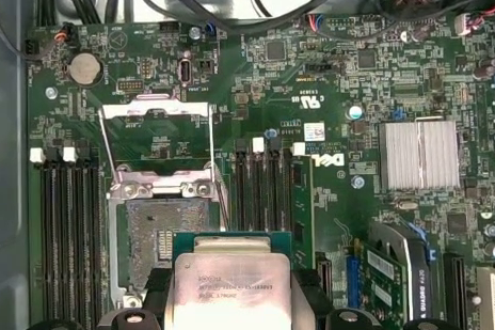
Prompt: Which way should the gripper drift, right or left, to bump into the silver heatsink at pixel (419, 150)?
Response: right

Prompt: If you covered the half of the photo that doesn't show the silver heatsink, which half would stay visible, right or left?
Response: right

